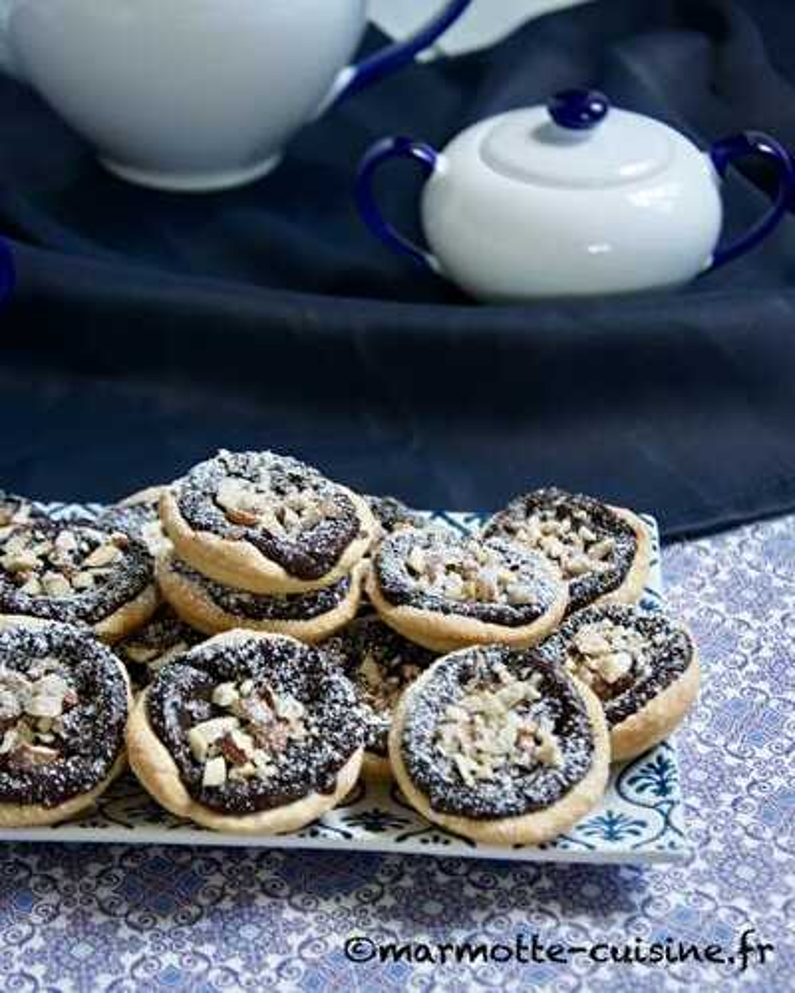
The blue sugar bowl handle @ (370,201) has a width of three centimetres.
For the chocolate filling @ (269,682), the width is six centimetres.
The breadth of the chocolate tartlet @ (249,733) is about six centimetres.
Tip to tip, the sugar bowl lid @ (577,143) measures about seven centimetres.
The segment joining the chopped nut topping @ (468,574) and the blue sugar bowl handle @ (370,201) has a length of twenty-five centimetres.
